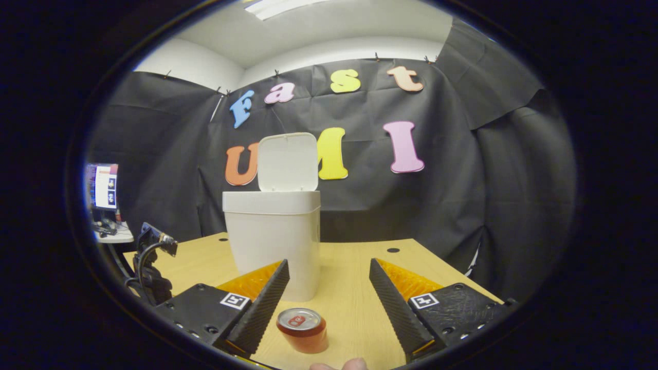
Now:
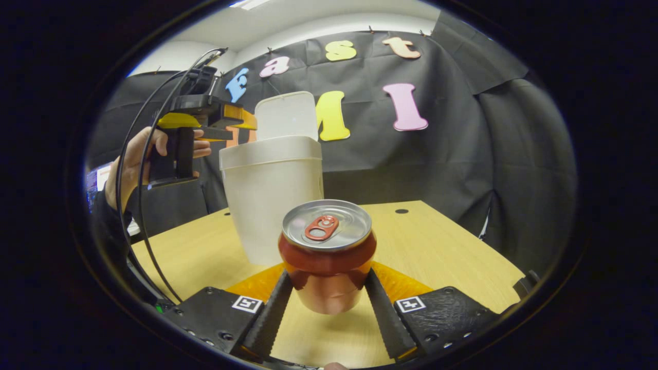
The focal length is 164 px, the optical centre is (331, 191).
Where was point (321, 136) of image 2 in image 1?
[319, 175]
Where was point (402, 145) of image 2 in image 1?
[398, 187]
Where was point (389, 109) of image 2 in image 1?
[387, 150]
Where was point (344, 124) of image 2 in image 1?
[343, 164]
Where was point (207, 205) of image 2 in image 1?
[202, 227]
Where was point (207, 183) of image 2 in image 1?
[203, 205]
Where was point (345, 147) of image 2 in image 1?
[342, 187]
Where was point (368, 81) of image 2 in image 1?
[369, 117]
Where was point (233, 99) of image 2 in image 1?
[236, 124]
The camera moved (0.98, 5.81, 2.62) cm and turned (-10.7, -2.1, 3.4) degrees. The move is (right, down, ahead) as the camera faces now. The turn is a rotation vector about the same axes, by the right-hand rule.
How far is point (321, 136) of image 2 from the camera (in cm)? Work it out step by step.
In image 1: (319, 175)
Lens distortion: too large to triangulate
Estimated depth ≈ 77.7 cm
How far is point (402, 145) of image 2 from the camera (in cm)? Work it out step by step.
In image 1: (398, 187)
Lens distortion: too large to triangulate
Estimated depth ≈ 67.2 cm
